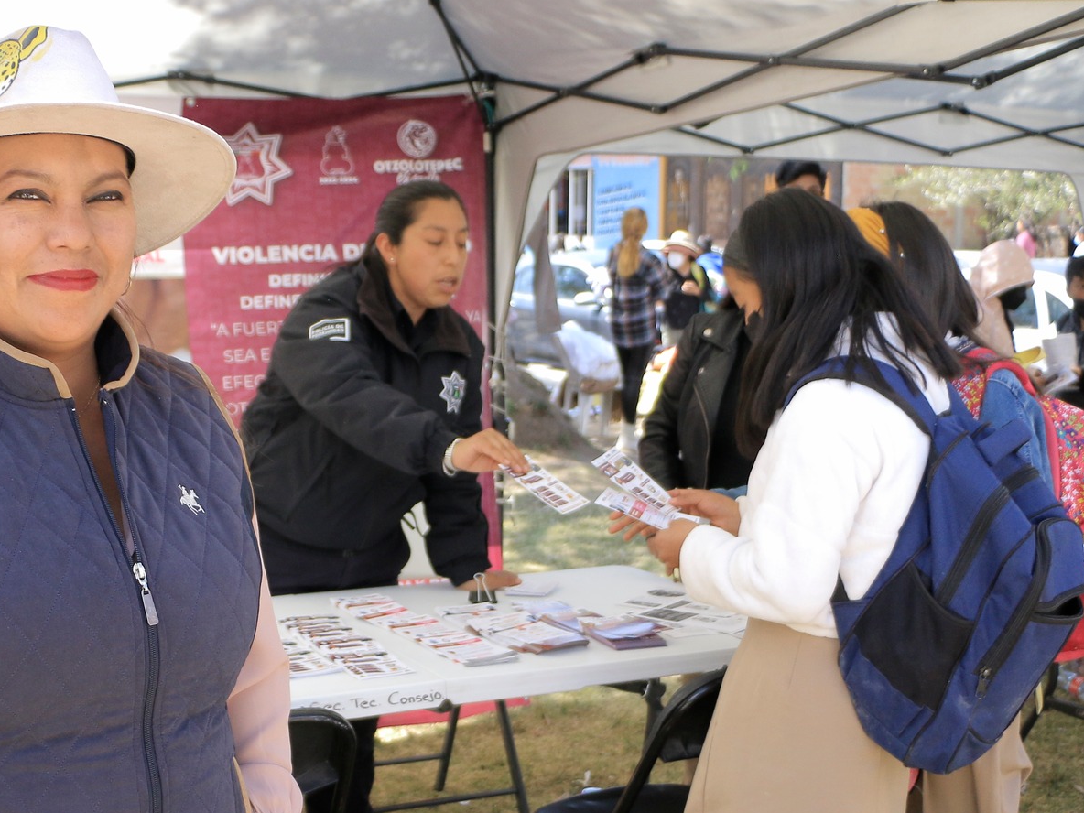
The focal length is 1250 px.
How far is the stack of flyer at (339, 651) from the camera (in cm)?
289.5
